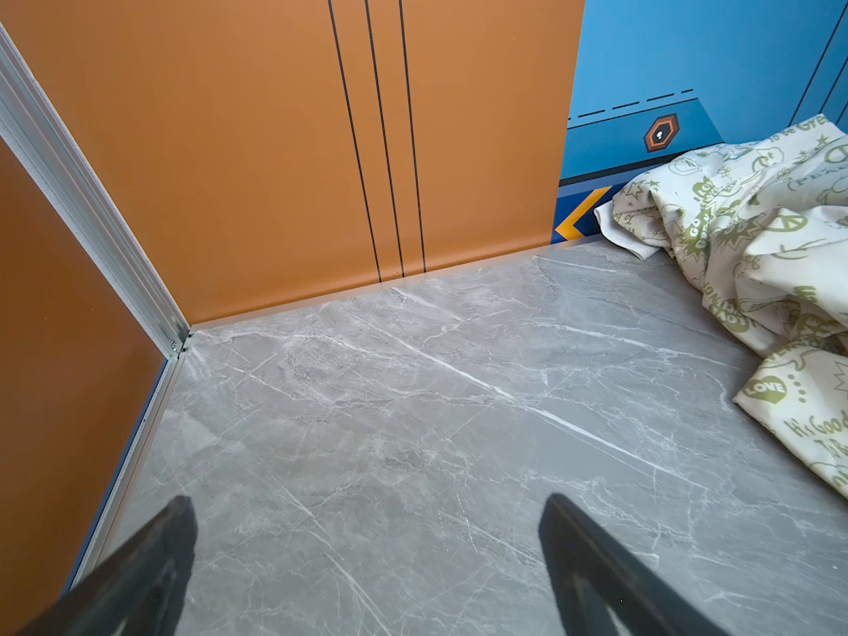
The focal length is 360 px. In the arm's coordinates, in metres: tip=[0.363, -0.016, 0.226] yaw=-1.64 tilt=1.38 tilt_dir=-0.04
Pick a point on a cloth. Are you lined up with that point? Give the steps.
Cloth: at (770, 217)
Where the gripper would land if lowered straight down: below the image
Gap right in the image ~ 0.341 m
Gap up in the image ~ 0.246 m
Image right, in the arm's axes = (cos(yaw), sin(yaw)) = (cos(-1.64), sin(-1.64)) = (-0.069, -0.998)
Image up, in the arm's axes = (-sin(yaw), cos(yaw)) = (0.998, -0.069)
Move = gap right * image right + gap up * image up = 0.341 * (-0.069, -0.998) + 0.246 * (0.998, -0.069) = (0.222, -0.357) m
Target = tip + move = (0.363, -0.016) + (0.222, -0.357) = (0.585, -0.373) m
Length of the move = sqrt(0.222**2 + (-0.357)**2) = 0.420 m
Lined up (within 0.02 m)? 0.420 >= 0.02, so no
